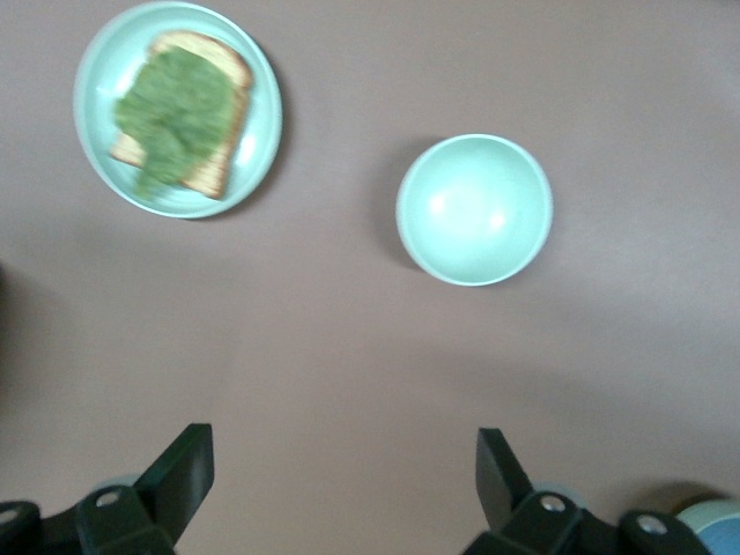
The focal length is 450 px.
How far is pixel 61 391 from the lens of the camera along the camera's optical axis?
1.653 ft

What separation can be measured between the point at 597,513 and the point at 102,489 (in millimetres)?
544

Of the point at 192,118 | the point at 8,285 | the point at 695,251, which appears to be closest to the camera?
the point at 192,118

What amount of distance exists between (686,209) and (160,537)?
520mm

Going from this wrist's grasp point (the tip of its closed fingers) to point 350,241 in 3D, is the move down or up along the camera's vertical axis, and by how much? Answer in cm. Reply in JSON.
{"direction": "up", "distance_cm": 10.5}

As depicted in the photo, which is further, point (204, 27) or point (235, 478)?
point (235, 478)

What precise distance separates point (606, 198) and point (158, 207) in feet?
1.479

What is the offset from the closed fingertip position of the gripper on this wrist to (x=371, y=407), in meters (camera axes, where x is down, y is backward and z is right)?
(0.074, -0.326, 0.008)

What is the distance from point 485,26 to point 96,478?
647 millimetres

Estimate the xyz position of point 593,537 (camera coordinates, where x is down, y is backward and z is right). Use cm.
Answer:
(5.7, -9.9, 4.9)

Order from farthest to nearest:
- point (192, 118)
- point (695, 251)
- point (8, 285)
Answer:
point (8, 285), point (695, 251), point (192, 118)

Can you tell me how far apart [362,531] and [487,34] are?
54.6cm

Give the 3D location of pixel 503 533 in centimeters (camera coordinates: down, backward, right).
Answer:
(5.0, -8.9, 2.6)

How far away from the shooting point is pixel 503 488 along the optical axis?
0.117m

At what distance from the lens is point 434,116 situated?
1.448ft

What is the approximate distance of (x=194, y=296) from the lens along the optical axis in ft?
1.575

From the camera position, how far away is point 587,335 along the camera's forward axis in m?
0.469

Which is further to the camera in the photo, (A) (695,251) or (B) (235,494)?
(B) (235,494)

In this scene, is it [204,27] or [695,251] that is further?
[695,251]

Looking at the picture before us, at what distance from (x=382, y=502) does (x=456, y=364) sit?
7.16 inches

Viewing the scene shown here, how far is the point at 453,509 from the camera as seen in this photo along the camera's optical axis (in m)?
0.504

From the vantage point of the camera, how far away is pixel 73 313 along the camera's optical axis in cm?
48.9

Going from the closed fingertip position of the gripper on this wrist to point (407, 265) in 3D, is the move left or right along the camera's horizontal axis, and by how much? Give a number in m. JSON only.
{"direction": "right", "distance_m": 0.045}

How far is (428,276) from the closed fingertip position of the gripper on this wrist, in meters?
0.317

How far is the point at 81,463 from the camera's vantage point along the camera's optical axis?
516 mm

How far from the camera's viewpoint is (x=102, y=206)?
0.469m

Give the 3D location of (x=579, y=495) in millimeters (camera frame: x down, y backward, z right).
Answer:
(237, -495, 230)
